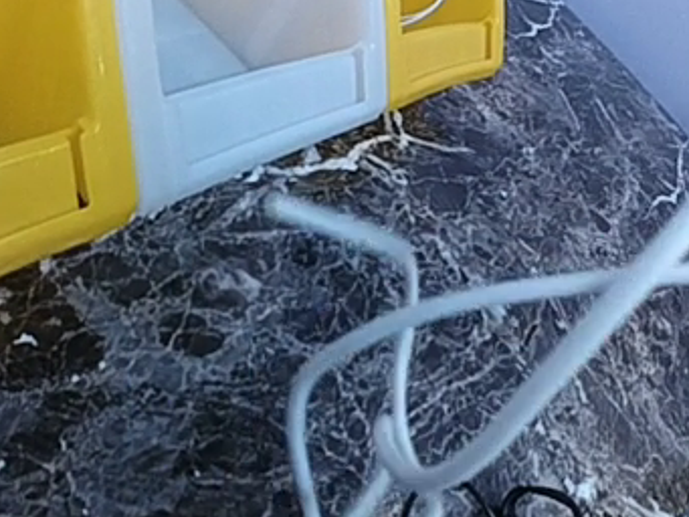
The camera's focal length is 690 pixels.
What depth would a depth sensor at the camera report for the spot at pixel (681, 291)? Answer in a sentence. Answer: The spot at pixel (681, 291) sits about 15.1 inches away.
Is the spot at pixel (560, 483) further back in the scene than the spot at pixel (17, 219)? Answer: yep
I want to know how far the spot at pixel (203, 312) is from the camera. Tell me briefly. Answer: Around 7.9 inches.
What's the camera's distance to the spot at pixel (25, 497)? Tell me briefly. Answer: Close to 5.6 inches.
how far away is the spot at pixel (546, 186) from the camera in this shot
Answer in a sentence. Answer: Its depth is about 14.2 inches.
